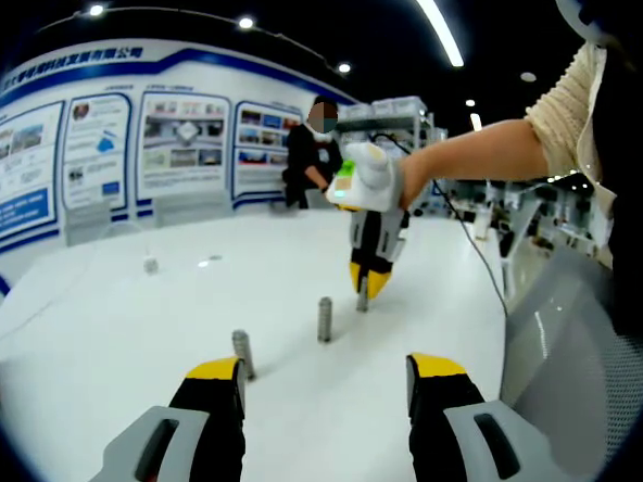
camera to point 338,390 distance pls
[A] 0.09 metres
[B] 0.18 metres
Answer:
B
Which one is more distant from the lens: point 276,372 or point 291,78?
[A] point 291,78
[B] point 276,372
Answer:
A
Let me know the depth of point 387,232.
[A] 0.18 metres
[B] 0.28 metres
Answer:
B
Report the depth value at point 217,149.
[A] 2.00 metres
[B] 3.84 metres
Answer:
A
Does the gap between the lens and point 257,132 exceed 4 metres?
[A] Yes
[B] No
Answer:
B
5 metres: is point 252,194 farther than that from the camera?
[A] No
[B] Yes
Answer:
A
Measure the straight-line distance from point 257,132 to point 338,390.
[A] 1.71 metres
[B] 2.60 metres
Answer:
B
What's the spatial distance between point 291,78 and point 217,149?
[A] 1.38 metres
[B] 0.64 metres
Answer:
A
